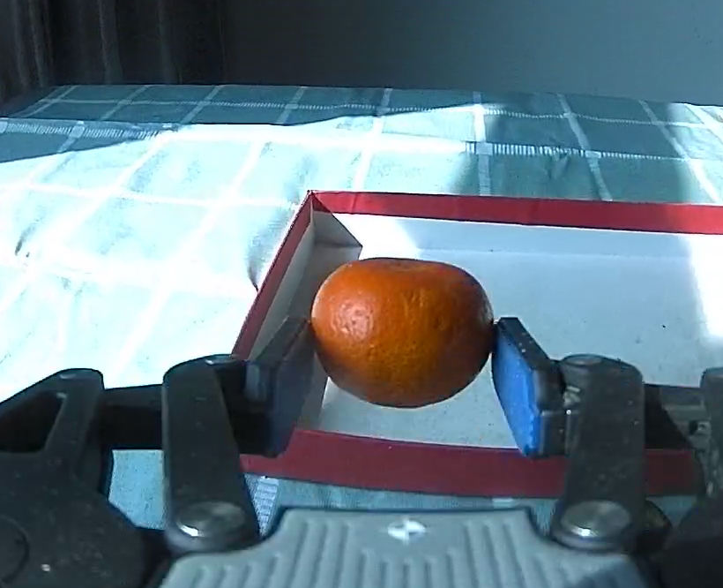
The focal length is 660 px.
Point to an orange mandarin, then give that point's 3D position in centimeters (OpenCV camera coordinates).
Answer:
[400, 331], at (0.7, 0.7, 12.4)

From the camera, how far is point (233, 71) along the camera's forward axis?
1345mm

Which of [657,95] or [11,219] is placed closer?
[11,219]

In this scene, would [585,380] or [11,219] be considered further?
[11,219]

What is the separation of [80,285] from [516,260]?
0.254m

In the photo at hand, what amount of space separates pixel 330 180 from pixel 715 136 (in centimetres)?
37.4

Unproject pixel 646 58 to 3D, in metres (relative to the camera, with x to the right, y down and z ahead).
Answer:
(0.509, -0.406, 1.042)

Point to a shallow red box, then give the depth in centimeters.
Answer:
[547,207], 37.6 centimeters

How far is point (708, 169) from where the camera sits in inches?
19.03

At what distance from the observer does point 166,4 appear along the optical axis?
1.144 m

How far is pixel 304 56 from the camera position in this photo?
1.272 metres

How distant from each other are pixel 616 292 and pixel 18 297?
0.340 meters

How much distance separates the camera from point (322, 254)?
390mm

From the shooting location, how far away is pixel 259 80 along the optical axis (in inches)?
52.38

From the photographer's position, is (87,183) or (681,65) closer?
(87,183)

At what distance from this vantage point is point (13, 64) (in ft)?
2.645

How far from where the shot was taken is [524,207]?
377 mm

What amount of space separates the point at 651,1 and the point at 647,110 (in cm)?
53.2

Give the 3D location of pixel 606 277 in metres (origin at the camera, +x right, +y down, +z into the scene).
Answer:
(0.140, -0.006, 0.362)
